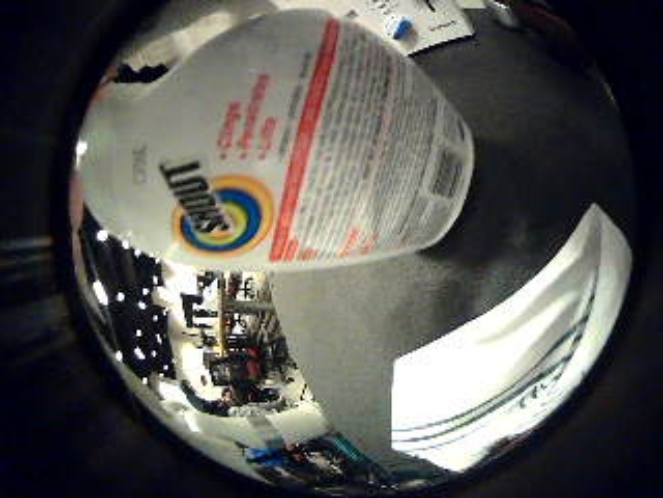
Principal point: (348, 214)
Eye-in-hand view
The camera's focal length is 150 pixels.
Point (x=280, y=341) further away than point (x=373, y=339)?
Yes
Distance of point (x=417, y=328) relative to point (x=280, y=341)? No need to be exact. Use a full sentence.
distance from point (x=280, y=341) to point (x=417, y=328) is roughly 240cm
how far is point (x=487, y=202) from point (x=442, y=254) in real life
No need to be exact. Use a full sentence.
The real-world distance between point (x=442, y=254) and point (x=487, y=202) is approximately 6cm.
